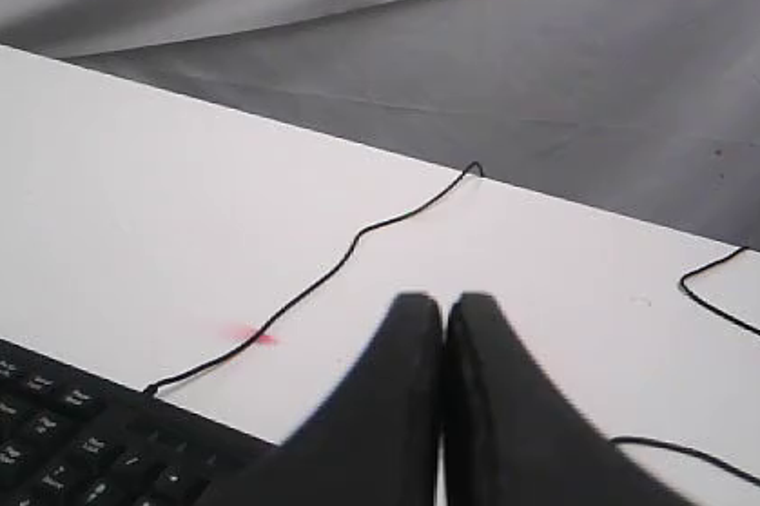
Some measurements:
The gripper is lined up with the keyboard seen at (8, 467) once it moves 161 mm left and 159 mm down.
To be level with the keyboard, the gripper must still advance 182 mm.
